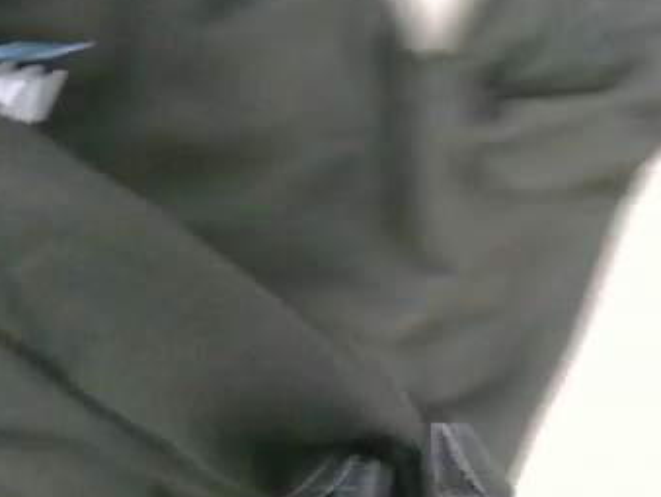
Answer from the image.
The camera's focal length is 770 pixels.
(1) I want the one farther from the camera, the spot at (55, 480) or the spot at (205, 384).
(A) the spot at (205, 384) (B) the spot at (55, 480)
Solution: (B)
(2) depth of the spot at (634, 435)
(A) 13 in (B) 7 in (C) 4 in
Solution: (A)
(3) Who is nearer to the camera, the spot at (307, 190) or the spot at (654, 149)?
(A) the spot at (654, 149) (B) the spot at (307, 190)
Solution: (B)
